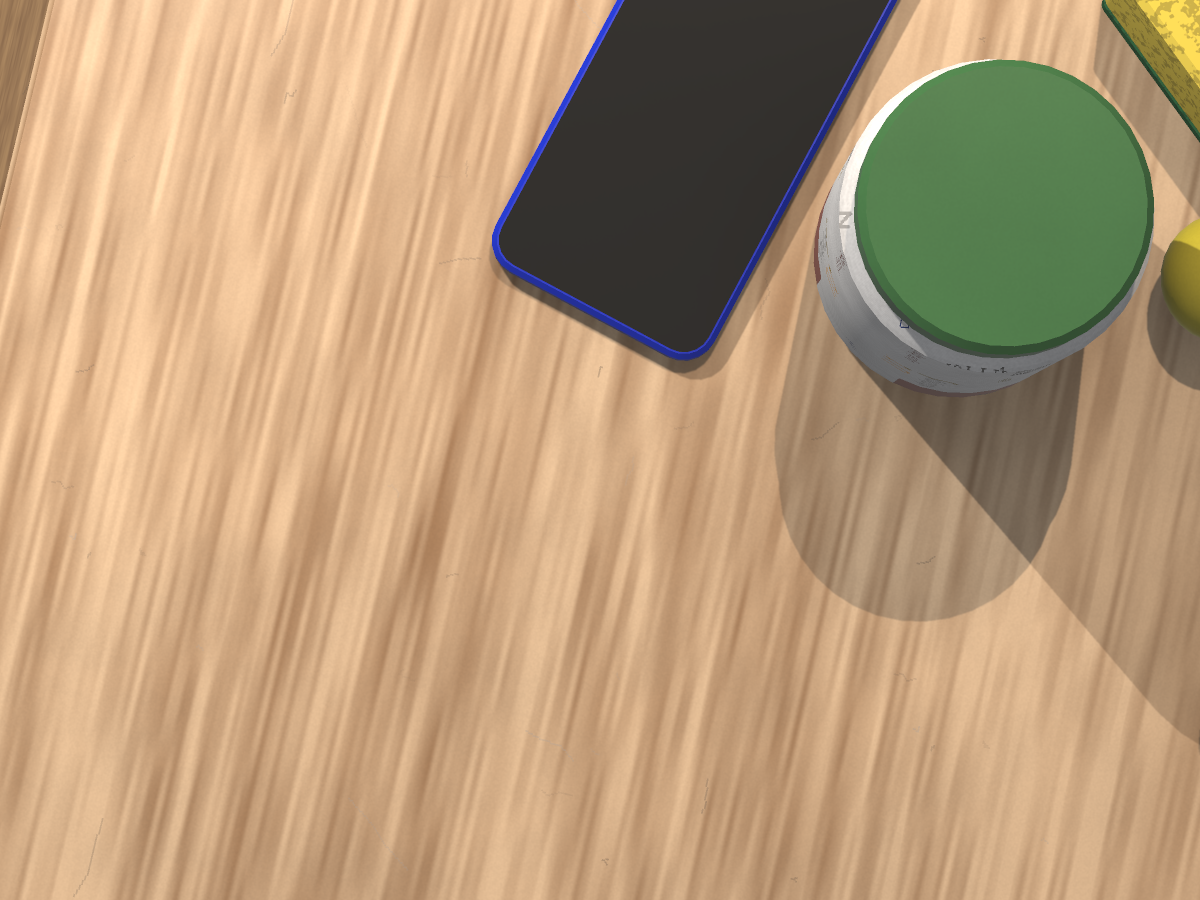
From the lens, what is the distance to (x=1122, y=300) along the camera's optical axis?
0.807 meters

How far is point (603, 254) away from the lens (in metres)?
0.901

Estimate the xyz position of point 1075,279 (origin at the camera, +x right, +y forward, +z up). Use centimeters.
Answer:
(11.8, 78.9, 4.2)

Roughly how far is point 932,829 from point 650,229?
0.188 meters

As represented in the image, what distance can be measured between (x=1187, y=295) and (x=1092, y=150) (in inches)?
4.02

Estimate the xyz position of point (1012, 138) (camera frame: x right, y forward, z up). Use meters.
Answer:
(0.103, 0.791, 0.078)

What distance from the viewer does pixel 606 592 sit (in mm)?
905

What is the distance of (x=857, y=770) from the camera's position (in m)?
0.902

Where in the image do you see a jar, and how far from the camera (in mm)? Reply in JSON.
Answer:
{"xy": [984, 228], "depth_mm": 790}

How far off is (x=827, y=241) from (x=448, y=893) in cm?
21.5

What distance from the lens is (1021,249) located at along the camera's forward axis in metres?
0.790

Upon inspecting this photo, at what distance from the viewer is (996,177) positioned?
2.593 ft

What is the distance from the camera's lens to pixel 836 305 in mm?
870

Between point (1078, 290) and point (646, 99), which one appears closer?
point (1078, 290)

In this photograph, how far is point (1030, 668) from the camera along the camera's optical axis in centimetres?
90.4

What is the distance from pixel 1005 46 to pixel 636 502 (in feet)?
0.553

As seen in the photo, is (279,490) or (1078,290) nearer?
(1078,290)
